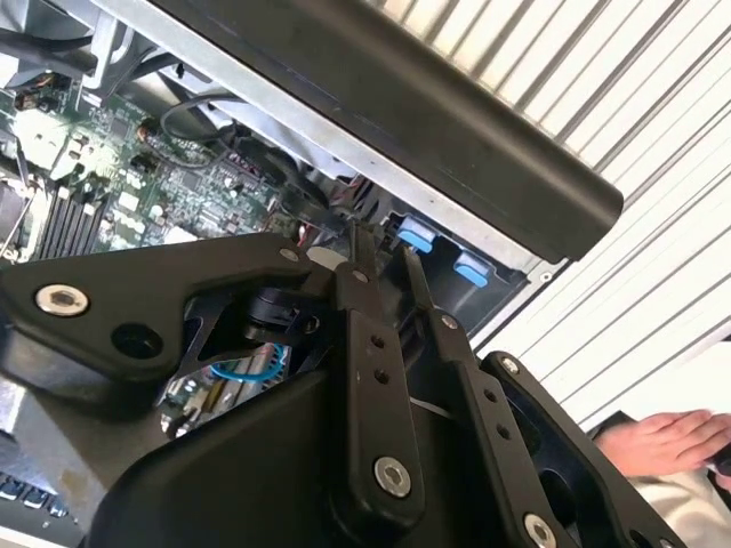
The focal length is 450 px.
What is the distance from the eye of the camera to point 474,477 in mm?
78

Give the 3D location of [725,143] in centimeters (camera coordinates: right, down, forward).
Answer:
(25.2, -9.0, 31.1)

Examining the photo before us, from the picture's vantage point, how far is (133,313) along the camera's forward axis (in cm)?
7.3

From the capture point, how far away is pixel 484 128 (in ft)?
0.55

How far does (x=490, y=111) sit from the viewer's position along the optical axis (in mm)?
166

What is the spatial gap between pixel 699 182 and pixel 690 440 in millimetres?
445

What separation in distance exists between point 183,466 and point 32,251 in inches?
16.69

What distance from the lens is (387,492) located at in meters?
0.06

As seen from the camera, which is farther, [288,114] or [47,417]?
[288,114]

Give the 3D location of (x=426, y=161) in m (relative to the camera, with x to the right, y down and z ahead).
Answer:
(0.024, -0.042, 0.171)

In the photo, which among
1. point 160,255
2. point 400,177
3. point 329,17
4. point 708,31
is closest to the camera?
point 160,255

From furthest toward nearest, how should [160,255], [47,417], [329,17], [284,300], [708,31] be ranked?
1. [708,31]
2. [329,17]
3. [284,300]
4. [160,255]
5. [47,417]

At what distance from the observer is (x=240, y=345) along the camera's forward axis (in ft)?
0.37

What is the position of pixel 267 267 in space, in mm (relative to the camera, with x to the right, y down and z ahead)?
(-23, -1, 106)

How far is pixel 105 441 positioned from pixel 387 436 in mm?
41

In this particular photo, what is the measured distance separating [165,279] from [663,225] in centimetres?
37.9

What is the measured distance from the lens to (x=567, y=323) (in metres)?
0.41

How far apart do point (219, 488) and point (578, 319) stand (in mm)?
401

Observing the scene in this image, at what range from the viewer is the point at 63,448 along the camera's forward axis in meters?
0.06

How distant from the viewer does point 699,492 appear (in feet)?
2.56

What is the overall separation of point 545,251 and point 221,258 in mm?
138

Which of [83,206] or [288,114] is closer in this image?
[288,114]
